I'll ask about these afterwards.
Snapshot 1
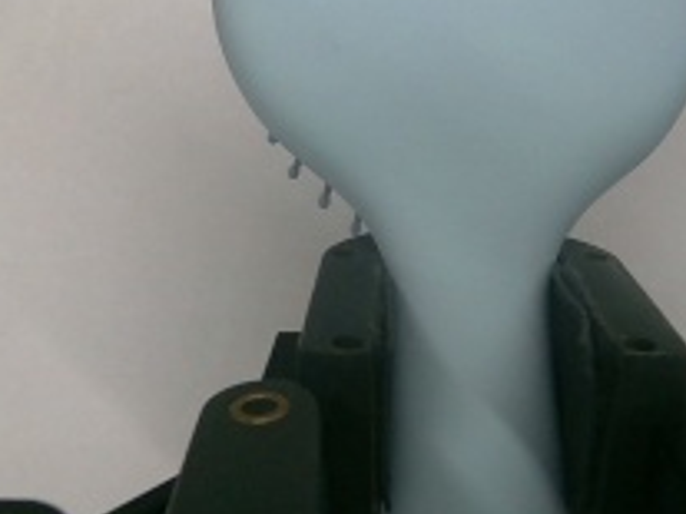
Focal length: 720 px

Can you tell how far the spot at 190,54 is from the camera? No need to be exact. The depth is 226 millimetres.
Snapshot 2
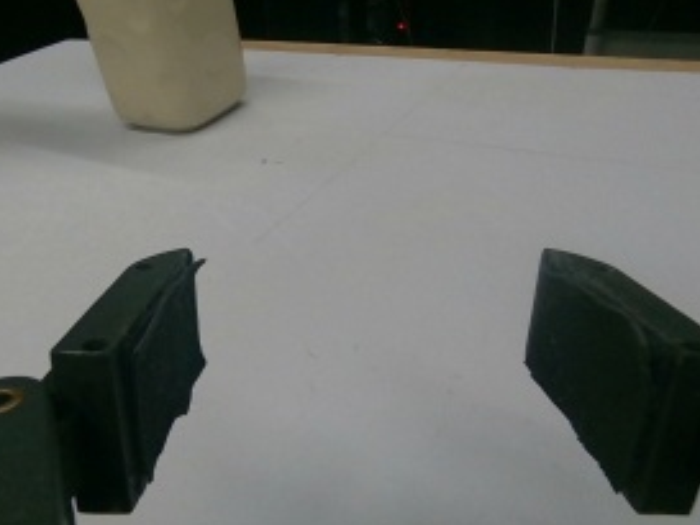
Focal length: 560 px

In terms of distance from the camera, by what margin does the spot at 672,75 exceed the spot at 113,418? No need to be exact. The gap is 313 millimetres.
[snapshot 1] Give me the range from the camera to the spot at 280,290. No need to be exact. Around 190 millimetres.
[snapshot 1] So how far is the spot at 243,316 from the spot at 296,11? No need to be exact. Looks like 118 millimetres.
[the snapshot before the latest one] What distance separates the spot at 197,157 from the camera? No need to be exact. It's roughly 210 millimetres from the lens.
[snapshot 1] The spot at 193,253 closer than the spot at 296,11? no
